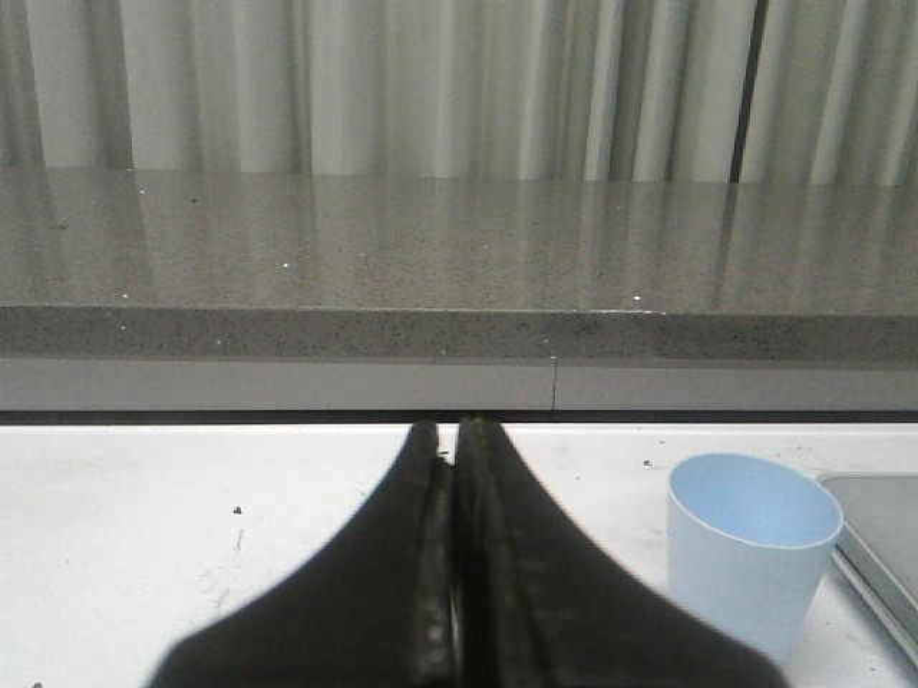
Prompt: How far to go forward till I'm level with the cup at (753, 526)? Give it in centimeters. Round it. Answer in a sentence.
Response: The approach-axis offset between the TCP and the cup at (753, 526) is 20 centimeters.

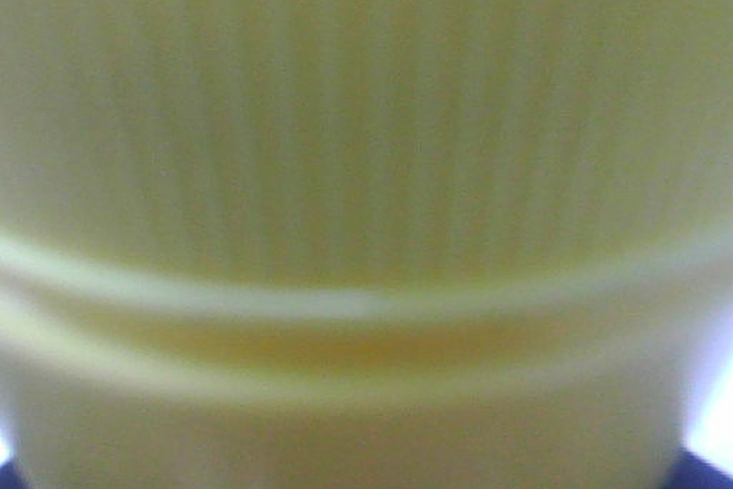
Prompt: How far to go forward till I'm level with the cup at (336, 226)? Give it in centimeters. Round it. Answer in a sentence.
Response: The approach-axis offset between the TCP and the cup at (336, 226) is 2 centimeters.

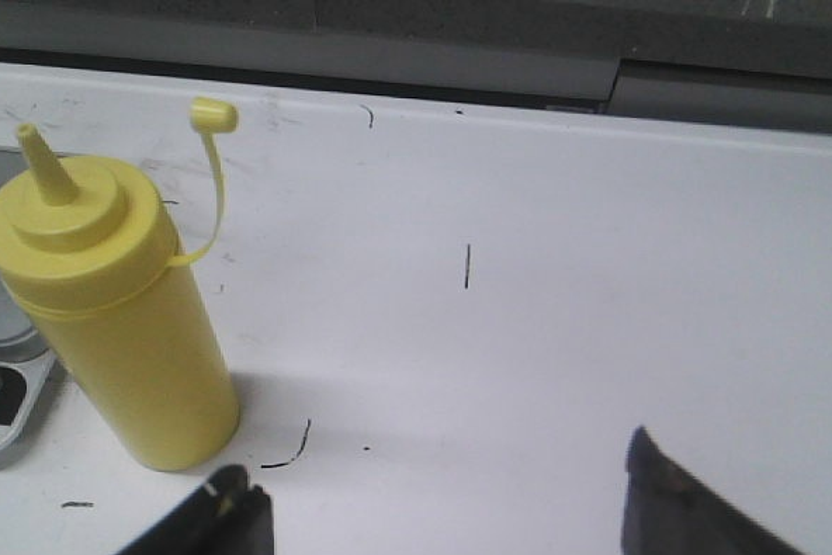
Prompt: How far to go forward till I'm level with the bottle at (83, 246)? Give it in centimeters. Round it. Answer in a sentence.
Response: The approach-axis offset between the TCP and the bottle at (83, 246) is 13 centimeters.

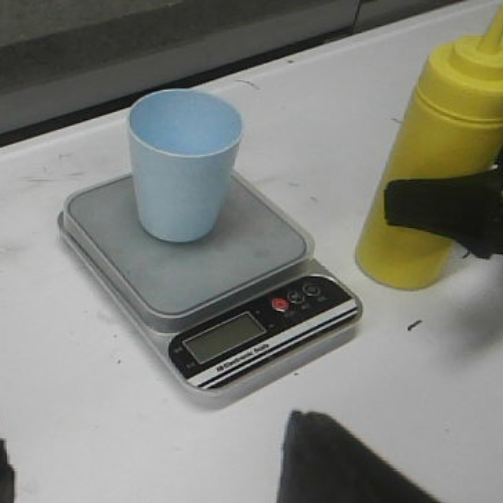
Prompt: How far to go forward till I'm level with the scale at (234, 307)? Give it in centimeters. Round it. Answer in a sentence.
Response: The approach-axis offset between the TCP and the scale at (234, 307) is 33 centimeters.

